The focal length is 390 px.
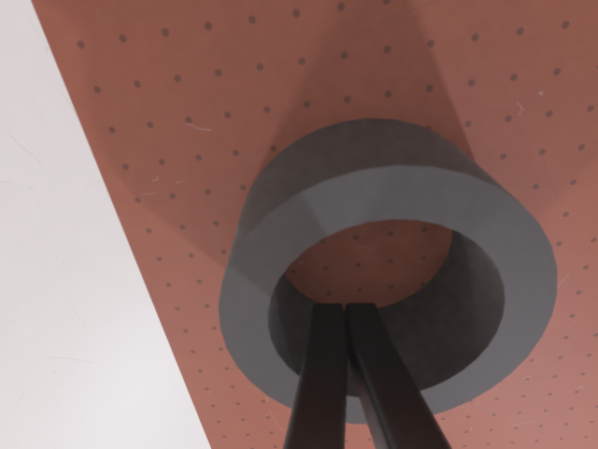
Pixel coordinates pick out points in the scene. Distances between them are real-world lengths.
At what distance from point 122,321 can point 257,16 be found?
15.0 centimetres

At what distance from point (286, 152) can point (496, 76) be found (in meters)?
0.078

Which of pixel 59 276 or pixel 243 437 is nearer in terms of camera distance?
pixel 59 276

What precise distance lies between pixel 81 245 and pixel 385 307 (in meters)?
0.140

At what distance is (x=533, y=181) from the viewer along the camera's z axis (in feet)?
0.509

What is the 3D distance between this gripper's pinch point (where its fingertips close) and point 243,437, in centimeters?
15.5

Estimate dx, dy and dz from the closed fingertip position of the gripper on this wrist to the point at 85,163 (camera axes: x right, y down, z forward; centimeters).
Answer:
(-9.7, -5.4, 2.5)

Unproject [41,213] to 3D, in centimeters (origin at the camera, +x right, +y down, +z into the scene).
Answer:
(-10.7, -0.4, 16.2)

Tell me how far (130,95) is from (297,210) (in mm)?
79

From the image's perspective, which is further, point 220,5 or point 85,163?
point 85,163

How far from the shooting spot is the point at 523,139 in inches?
5.78

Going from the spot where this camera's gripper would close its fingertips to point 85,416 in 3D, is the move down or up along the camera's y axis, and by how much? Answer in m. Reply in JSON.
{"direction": "down", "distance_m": 0.081}

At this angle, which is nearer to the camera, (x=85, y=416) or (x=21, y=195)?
(x=21, y=195)

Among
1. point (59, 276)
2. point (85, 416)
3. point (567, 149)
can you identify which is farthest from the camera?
point (85, 416)

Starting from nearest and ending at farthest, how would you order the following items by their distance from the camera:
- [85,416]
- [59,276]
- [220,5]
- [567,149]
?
[220,5], [567,149], [59,276], [85,416]

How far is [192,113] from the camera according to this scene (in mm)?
142

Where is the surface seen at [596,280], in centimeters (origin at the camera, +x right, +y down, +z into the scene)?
(13.6, 2.5, 17.9)

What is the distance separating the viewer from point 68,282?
0.180m

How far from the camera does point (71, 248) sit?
0.560 feet

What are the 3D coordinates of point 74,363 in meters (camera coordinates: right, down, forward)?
(-0.118, 0.073, 0.206)

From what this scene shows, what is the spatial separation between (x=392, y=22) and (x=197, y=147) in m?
0.081

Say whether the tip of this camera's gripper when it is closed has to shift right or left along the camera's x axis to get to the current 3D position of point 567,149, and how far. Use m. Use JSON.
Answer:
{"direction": "right", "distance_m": 0.088}

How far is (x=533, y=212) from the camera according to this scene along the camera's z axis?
0.532ft

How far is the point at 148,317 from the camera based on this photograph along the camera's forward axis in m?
0.190

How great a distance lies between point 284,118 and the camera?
0.143 meters

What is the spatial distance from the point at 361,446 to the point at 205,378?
10.9 centimetres

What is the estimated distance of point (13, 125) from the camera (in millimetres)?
144
